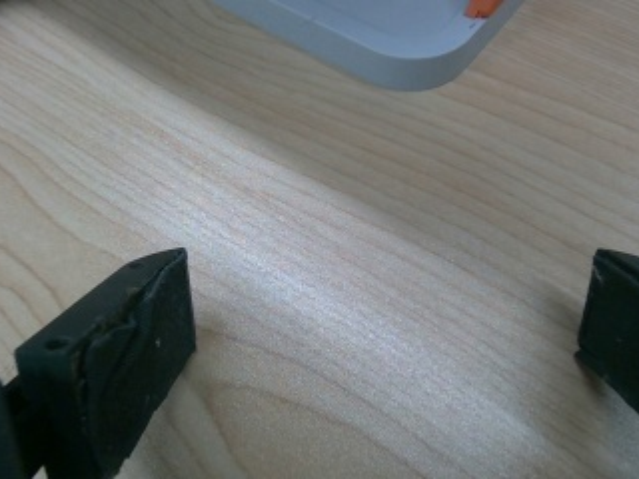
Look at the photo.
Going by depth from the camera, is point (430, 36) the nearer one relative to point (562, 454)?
No
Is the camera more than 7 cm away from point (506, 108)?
Yes
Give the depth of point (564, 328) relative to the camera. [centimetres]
9.6 cm
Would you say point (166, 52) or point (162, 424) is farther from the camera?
Point (166, 52)
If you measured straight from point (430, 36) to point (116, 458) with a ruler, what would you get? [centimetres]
12.7 cm
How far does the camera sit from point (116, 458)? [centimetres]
6.3 cm
